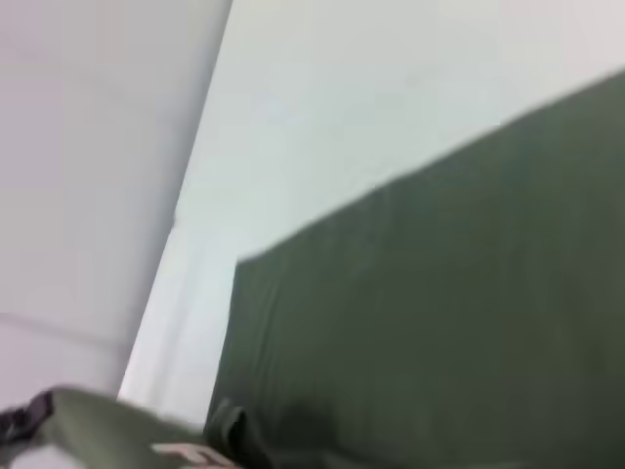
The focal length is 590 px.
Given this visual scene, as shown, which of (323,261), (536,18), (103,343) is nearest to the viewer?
(536,18)

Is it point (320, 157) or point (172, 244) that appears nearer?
point (320, 157)

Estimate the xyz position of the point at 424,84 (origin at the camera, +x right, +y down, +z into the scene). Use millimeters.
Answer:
(89, -127, 498)

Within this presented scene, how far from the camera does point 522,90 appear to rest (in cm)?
39.4

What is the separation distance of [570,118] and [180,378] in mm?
547

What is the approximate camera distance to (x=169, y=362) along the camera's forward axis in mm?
774

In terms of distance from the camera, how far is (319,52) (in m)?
0.71

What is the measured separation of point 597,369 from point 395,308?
6.28 inches

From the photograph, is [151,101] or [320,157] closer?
[320,157]

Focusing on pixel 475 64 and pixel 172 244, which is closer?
pixel 475 64

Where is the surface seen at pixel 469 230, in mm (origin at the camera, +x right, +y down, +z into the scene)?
(99, -4, 390)

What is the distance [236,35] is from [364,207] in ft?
2.13

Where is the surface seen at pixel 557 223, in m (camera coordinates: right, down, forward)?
(0.134, -0.007, 0.333)

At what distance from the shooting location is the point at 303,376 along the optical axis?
0.49m

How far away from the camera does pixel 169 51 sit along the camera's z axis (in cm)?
107.5

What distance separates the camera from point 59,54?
37.94 inches

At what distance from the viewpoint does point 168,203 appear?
1.03 m

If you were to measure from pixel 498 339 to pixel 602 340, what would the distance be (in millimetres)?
62

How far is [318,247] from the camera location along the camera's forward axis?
0.55m

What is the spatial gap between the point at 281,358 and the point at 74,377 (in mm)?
519

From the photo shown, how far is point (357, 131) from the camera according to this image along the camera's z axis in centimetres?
56.4

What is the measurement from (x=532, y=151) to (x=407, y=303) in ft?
0.43

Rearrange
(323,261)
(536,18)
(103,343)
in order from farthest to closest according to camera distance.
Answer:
(103,343) > (323,261) > (536,18)
